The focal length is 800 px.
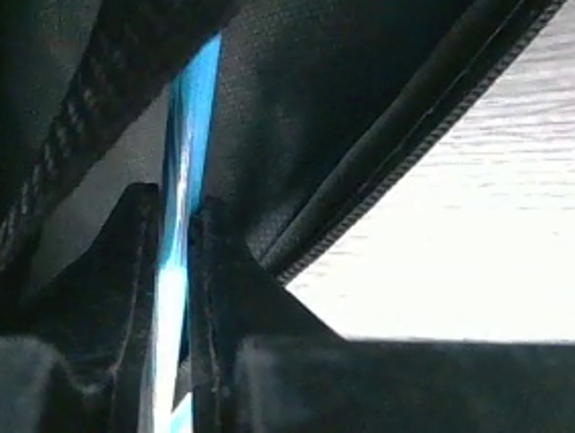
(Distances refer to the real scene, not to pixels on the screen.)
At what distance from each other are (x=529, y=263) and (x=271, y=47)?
0.07m

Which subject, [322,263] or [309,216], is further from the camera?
[322,263]

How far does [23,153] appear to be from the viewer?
0.21 meters

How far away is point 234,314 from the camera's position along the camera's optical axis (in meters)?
0.09

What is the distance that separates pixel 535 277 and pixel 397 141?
0.04 metres

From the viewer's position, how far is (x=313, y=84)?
165mm

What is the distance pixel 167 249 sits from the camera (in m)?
0.13

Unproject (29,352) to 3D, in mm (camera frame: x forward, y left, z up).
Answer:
(40, 13, -7)

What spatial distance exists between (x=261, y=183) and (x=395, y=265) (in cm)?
3.9

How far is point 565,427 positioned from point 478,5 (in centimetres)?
11.7

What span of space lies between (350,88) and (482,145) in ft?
0.09

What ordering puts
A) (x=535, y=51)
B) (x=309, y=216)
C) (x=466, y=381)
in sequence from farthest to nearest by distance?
(x=309, y=216) → (x=535, y=51) → (x=466, y=381)

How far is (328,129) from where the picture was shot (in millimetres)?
171

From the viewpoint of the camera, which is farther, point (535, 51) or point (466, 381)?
point (535, 51)

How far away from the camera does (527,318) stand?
18.9cm

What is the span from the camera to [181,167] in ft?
0.42

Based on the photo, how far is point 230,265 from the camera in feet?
0.35

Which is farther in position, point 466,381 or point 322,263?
point 322,263

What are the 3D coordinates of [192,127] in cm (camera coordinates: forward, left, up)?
(12.2, 1.5, 1.4)

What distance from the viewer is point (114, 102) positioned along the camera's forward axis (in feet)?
0.33

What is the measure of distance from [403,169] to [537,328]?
50 millimetres

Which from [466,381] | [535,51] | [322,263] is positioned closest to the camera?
[466,381]

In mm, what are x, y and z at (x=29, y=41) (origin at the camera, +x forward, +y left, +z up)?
(192, 65, 44)
